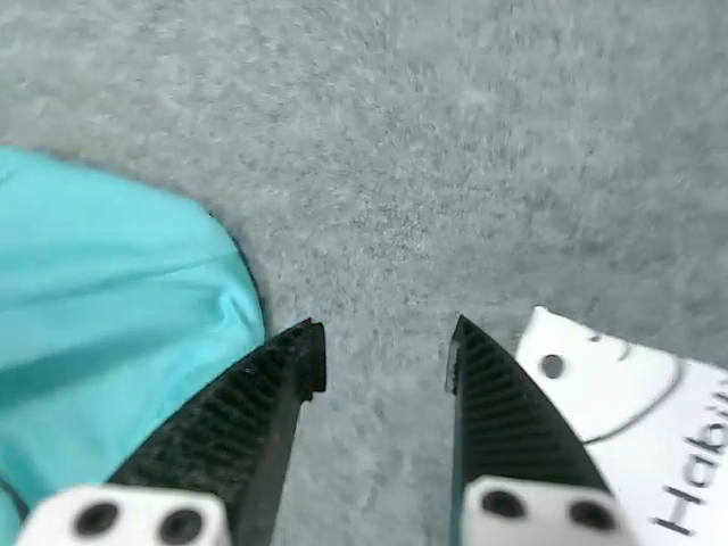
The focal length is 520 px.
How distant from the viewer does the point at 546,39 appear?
23.8 cm

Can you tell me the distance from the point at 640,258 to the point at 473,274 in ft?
0.252

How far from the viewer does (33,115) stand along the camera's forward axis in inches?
9.25

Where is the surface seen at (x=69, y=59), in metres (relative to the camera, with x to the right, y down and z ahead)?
(-0.131, -0.094, 0.236)

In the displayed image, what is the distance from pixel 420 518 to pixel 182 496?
0.584 ft

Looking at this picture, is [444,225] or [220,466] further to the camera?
[444,225]

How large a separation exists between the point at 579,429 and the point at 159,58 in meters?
0.239

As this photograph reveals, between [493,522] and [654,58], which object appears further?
[654,58]

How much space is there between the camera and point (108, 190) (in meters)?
0.233

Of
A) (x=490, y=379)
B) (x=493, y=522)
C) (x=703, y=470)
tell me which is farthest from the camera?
(x=703, y=470)

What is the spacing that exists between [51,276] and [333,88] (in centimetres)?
15.3

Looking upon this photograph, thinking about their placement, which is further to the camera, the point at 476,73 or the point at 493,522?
the point at 476,73

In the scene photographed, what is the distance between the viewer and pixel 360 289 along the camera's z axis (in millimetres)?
233

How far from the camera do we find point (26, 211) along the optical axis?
0.233 meters

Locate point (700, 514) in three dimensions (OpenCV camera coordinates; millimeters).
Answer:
(138, 100, 206)

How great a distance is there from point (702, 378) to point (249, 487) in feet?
0.650

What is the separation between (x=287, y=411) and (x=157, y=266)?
14.8 cm

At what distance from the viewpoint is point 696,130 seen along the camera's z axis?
0.779 ft

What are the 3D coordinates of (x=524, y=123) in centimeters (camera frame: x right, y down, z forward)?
(7.6, -6.5, 23.6)

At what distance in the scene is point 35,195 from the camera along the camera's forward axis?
0.233 metres

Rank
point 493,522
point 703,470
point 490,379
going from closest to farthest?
point 493,522
point 490,379
point 703,470

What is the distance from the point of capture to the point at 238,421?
9.6 cm

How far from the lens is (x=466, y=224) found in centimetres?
23.4
